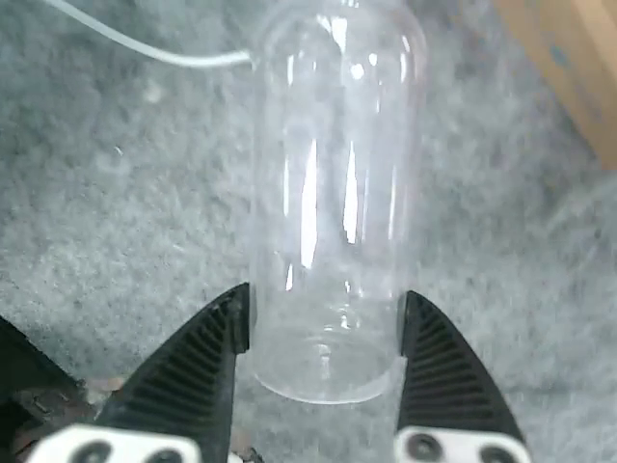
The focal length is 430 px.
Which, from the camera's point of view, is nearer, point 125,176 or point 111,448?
point 111,448

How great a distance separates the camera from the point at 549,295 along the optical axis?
20.3 centimetres

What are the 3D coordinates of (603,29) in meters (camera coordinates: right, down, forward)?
(0.069, -0.049, 0.105)

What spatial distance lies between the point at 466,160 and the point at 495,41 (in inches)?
1.72

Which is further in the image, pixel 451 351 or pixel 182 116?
pixel 182 116

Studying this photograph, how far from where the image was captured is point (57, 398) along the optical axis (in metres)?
0.23

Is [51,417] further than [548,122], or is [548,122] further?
[51,417]

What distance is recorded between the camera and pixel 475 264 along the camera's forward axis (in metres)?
0.20

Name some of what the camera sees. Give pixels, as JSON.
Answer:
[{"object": "clear bottle", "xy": [333, 193]}]

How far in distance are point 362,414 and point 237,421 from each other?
0.227 feet

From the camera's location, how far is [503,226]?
0.617ft

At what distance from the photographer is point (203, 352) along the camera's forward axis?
10.1cm

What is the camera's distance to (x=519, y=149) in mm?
173

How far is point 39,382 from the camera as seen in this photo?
229 mm

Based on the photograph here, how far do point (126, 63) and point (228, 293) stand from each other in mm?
98

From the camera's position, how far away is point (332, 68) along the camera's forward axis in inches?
5.67

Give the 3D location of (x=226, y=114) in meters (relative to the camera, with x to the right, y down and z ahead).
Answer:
(-0.035, -0.046, 0.168)

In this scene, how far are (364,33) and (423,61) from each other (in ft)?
0.09
